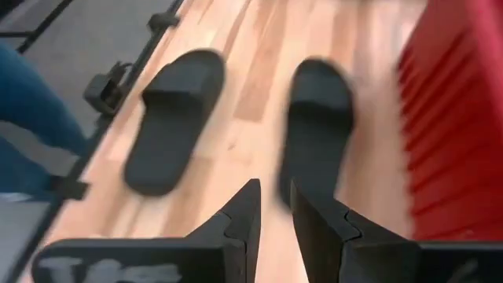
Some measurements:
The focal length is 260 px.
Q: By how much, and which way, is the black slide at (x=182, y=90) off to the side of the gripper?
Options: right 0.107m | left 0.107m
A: left 0.107m
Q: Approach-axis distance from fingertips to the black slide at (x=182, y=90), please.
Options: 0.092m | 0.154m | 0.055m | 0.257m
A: 0.257m
